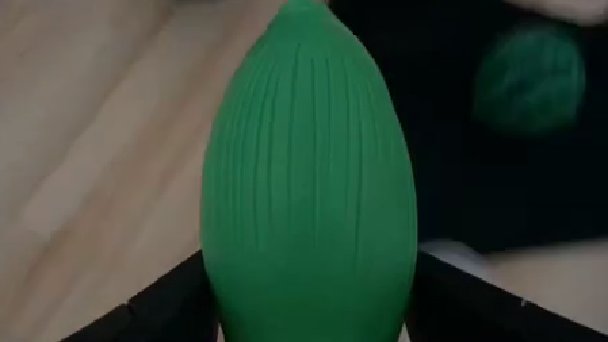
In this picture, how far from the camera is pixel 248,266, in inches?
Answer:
Approx. 3.2 inches.
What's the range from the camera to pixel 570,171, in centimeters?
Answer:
Approx. 31.3 centimeters.
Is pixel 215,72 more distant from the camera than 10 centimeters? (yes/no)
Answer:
Yes.
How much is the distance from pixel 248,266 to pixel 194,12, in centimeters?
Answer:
Approx. 23.5 centimeters.
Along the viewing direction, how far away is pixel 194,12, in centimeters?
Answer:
Approx. 27.6 centimeters.
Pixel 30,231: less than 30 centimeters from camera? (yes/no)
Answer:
Yes.
